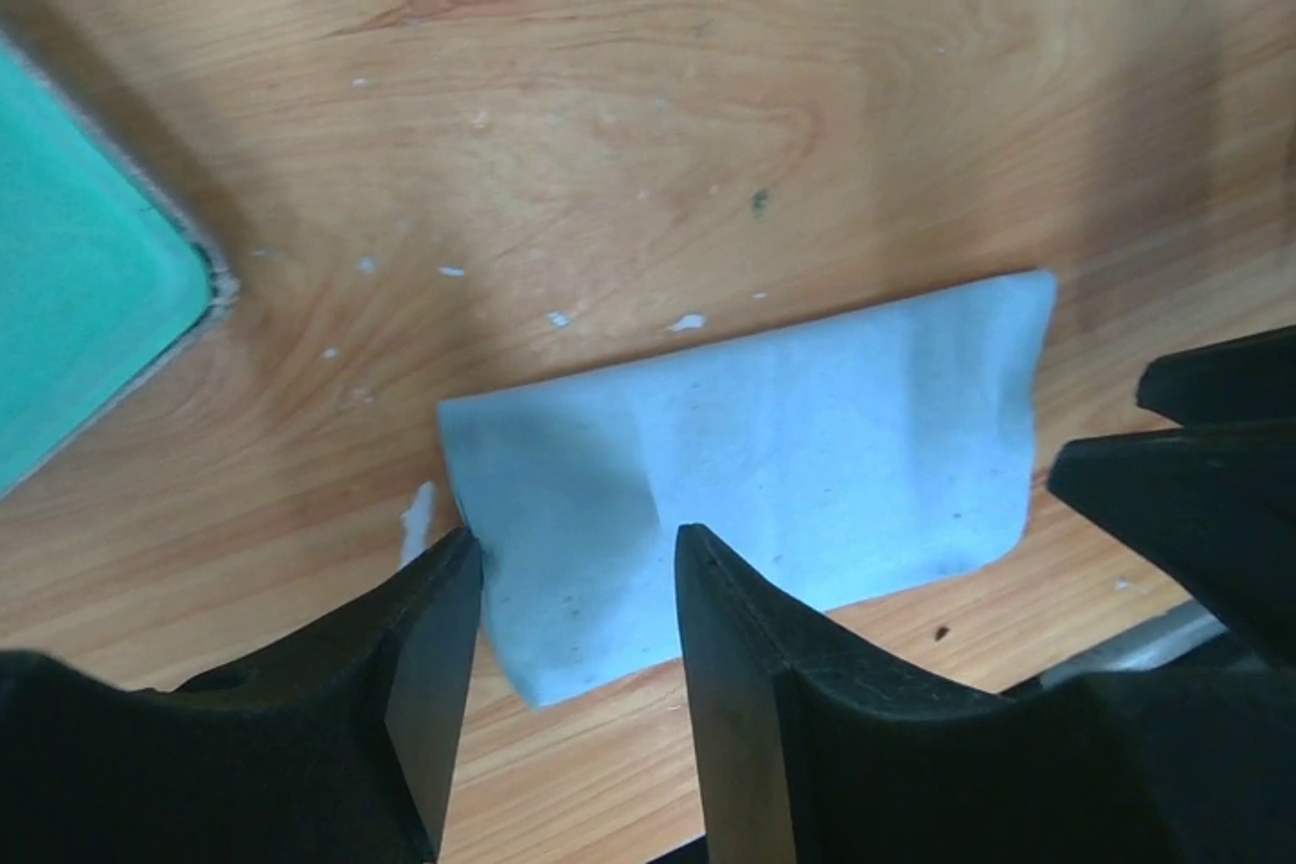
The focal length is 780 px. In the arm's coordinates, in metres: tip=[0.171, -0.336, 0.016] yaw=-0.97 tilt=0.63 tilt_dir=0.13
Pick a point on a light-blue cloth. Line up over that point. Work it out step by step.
Light-blue cloth: at (827, 436)
Spot straight below the gripper: (564, 521)
Offset right in the image ≈ 0.059 m
Offset up in the image ≈ 0.013 m
Image right, in the arm's axes = (cos(yaw), sin(yaw)) = (cos(-0.97), sin(-0.97)) = (0.565, -0.825)
Image up, in the arm's axes = (-sin(yaw), cos(yaw)) = (0.825, 0.565)
Move = offset right × image right + offset up × image up = 0.059 × (0.565, -0.825) + 0.013 × (0.825, 0.565) = (0.044, -0.041) m
Target = tip + move = (0.171, -0.336) + (0.044, -0.041) = (0.215, -0.377) m
Length of the move = √(0.044² + (-0.041)²) = 0.060 m
Lined up to begin with (within 0.02 m)? 0.060 ≥ 0.02, so no
